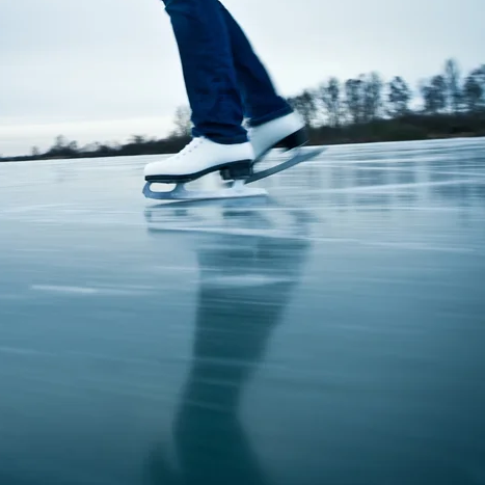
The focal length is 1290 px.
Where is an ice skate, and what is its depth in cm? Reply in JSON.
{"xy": [200, 167], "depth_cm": 308.3}
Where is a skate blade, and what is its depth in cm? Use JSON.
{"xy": [203, 194], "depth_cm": 318.3}
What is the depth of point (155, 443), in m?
1.549
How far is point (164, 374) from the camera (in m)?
1.672
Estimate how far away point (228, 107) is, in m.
3.051
